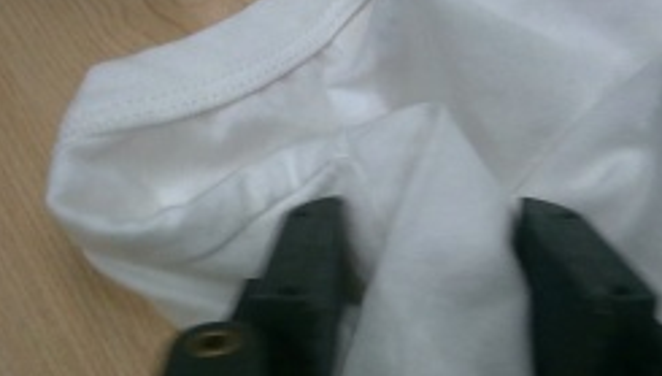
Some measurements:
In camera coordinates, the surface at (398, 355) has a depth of 0.073 meters.
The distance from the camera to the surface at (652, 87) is 0.093 meters.
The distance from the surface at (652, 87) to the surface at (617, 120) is 0.008 meters.
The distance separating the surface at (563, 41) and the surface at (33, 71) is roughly 0.109 meters.
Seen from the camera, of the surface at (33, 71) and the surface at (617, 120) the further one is the surface at (33, 71).
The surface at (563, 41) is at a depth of 0.099 meters.
